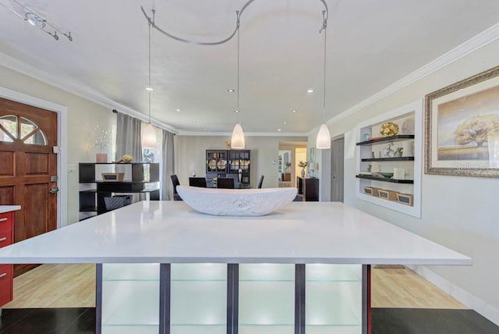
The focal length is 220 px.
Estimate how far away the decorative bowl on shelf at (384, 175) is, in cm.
317.2
